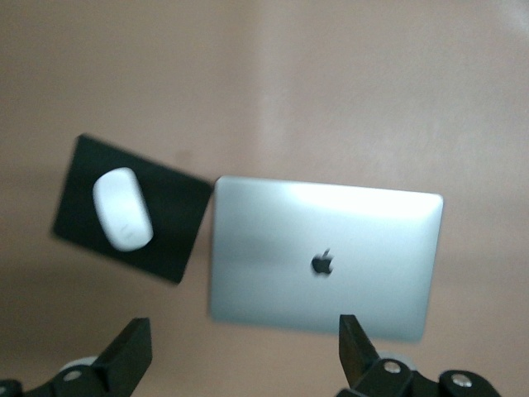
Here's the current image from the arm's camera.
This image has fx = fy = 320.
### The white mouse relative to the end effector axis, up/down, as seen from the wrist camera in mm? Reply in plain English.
Looks like 30 millimetres up.

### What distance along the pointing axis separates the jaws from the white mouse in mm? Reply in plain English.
Around 271 millimetres forward.

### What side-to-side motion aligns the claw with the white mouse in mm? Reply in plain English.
Roughly 186 millimetres to the left.

